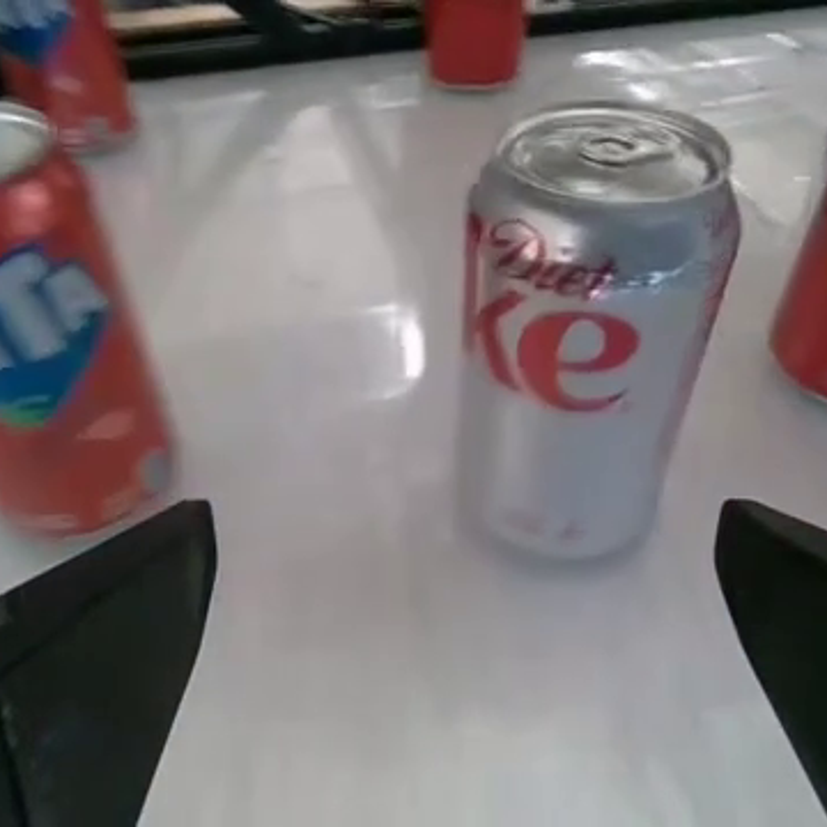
Someone wants to drag the silver can at pixel x=603, y=207 to the red strawberry soda can at pixel x=51, y=37. Do they drag it right or left in the picture?
left
Does the silver can at pixel x=603, y=207 span less than 3 cm in width? (Y/N)
N
When the silver can at pixel x=603, y=207 is the comparison point, does the red strawberry soda can at pixel x=51, y=37 sit closer to the camera or farther from it?
farther
From the red strawberry soda can at pixel x=51, y=37, is the silver can at pixel x=603, y=207 down or up in the frame?
down
